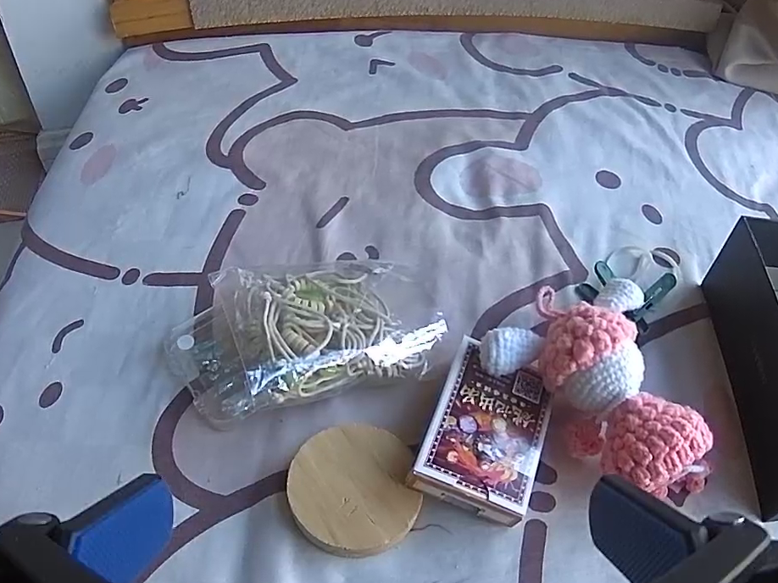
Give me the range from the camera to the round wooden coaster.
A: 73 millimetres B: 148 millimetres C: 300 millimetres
C
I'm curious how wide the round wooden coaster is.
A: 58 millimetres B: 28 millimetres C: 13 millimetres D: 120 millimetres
A
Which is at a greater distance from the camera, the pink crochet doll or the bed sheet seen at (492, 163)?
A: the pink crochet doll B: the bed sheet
B
